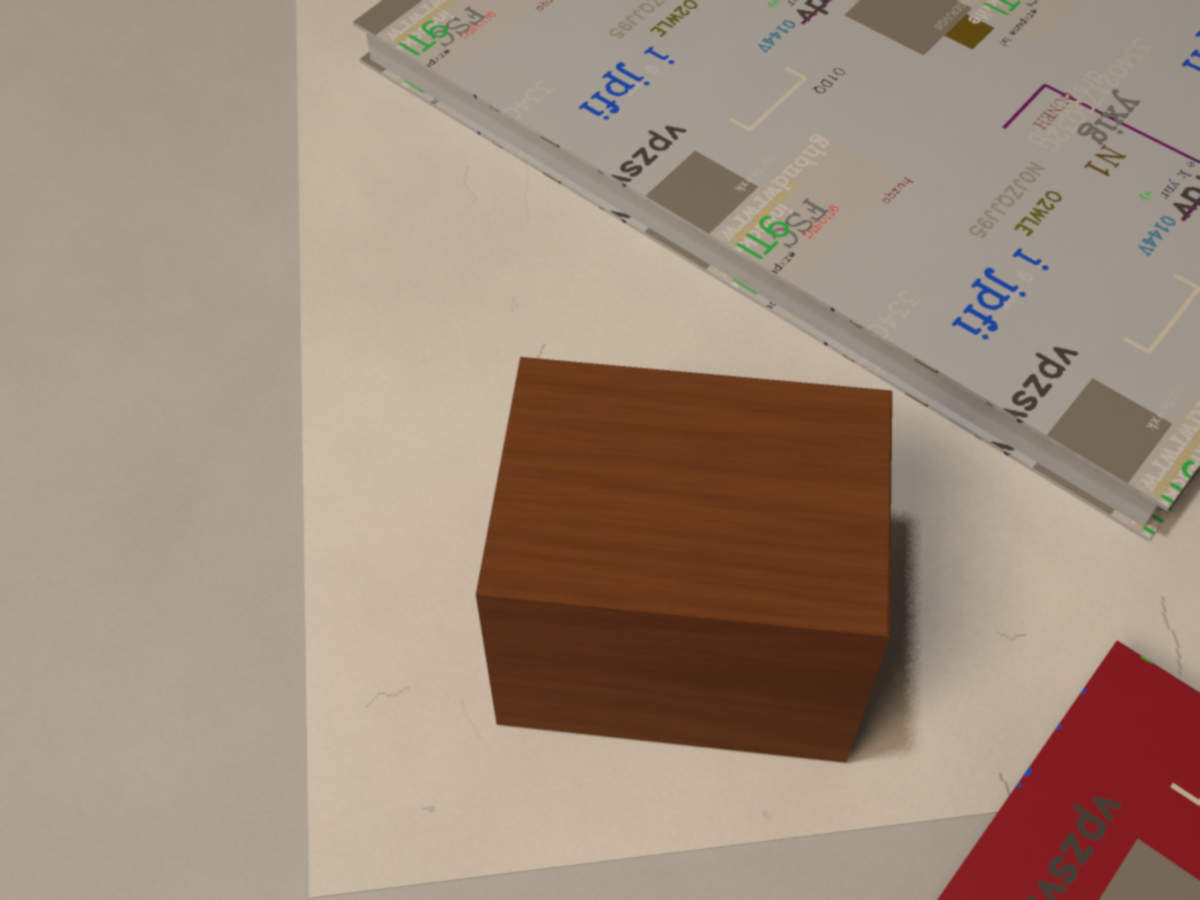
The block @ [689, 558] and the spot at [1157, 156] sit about fifteen centimetres from each other.
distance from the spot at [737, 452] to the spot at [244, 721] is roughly nine centimetres
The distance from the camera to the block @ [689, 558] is twenty-one centimetres.
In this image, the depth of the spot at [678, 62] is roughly thirty-one centimetres.
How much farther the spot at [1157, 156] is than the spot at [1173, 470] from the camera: four centimetres.
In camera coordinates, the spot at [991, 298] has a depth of twenty-eight centimetres.
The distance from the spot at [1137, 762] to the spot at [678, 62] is seventeen centimetres.
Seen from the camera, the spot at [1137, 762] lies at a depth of twenty-two centimetres.
